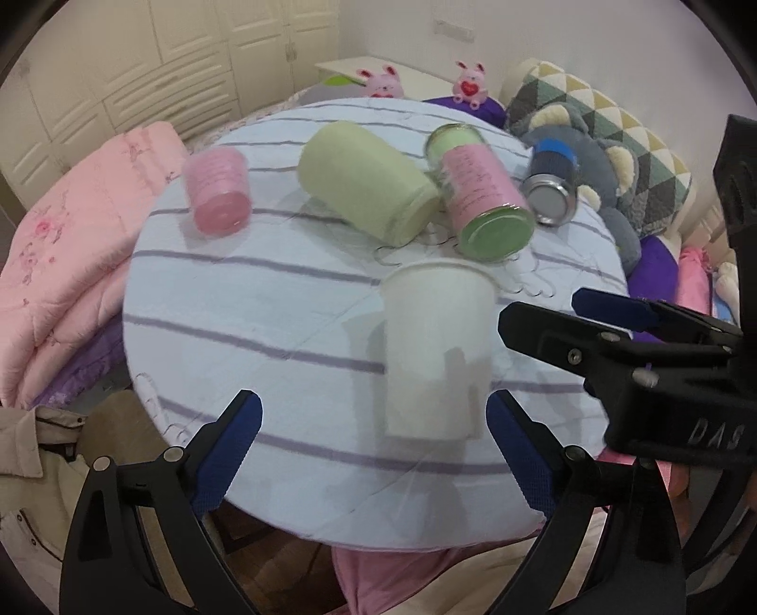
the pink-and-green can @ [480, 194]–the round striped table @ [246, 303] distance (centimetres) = 19.3
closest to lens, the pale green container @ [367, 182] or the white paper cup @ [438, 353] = white paper cup
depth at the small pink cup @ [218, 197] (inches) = 7.9
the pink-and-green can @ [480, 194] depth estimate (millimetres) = 193
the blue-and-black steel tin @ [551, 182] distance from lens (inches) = 8.8
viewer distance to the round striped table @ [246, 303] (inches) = 8.1
